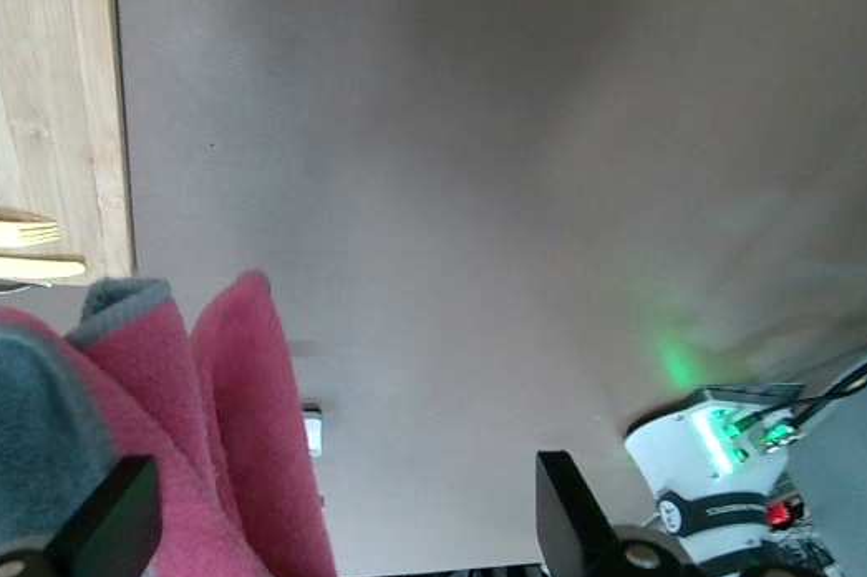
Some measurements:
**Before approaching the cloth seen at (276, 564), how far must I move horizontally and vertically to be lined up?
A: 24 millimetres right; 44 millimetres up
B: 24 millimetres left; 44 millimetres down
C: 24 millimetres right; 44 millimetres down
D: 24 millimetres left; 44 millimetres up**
B

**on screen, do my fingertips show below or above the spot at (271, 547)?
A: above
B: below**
A

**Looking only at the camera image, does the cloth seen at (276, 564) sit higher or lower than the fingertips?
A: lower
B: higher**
A

